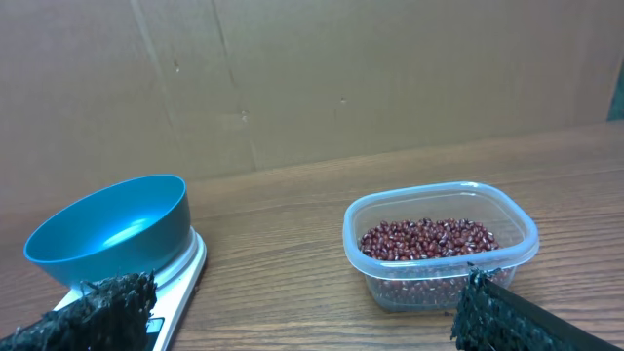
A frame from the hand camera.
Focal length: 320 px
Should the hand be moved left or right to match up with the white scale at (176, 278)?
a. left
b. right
a
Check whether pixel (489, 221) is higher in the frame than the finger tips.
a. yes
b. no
a
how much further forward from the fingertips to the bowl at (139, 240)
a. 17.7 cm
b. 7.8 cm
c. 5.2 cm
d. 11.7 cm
a
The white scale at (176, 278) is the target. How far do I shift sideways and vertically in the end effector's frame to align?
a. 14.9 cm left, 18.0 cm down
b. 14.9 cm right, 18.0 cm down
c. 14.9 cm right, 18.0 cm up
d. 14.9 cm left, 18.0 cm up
a
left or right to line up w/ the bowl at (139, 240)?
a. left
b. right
a
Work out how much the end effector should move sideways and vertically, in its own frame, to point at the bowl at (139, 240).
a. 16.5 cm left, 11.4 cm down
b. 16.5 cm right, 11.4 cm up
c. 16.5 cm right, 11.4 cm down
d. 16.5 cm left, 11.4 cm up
a
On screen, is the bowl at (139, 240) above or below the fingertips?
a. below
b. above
b
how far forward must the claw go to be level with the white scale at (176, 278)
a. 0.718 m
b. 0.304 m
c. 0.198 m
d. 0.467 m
c
